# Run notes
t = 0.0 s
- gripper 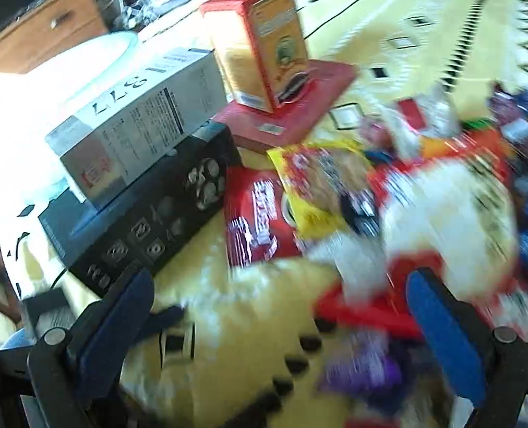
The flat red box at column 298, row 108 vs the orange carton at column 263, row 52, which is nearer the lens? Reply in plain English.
The orange carton is closer to the camera.
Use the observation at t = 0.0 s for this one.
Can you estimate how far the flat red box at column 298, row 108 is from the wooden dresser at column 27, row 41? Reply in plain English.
It comes to 126.6 cm.
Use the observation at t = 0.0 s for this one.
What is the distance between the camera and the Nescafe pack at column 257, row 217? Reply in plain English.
Somewhere near 24.7 cm.
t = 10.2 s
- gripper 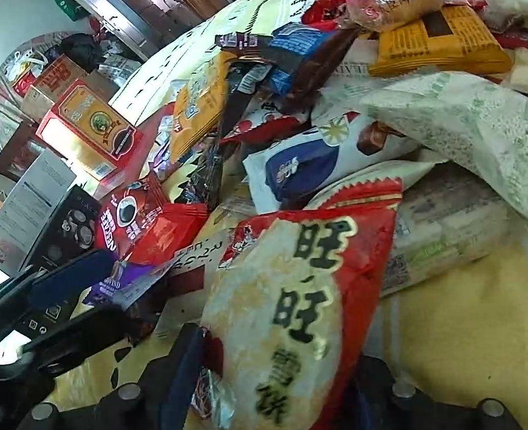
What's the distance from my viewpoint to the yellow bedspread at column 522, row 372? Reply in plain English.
I'd say 5.6 cm.
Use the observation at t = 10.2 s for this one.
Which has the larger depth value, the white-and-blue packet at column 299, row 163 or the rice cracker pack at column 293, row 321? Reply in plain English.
The white-and-blue packet is deeper.
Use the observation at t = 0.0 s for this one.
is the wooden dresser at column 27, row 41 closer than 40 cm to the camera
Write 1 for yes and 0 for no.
0
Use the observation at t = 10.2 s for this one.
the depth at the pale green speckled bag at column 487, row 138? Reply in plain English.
It's 7.9 cm away.
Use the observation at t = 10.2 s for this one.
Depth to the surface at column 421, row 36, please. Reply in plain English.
About 13.3 cm from the camera.
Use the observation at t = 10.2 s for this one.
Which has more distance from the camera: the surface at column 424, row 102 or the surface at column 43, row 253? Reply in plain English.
The surface at column 43, row 253 is farther.
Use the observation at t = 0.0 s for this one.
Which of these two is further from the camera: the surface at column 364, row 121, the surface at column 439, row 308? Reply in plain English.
The more distant is the surface at column 364, row 121.
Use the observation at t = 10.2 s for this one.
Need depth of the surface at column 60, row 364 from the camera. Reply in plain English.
I'd say 9.1 cm.
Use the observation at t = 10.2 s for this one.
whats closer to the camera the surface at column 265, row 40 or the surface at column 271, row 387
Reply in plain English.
That's the surface at column 271, row 387.
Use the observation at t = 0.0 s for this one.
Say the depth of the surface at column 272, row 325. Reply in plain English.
Estimated at 20.3 cm.
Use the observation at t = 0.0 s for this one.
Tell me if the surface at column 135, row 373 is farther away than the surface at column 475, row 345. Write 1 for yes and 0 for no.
1
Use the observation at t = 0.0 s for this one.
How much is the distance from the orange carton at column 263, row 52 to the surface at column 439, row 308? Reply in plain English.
Roughly 27.5 cm.
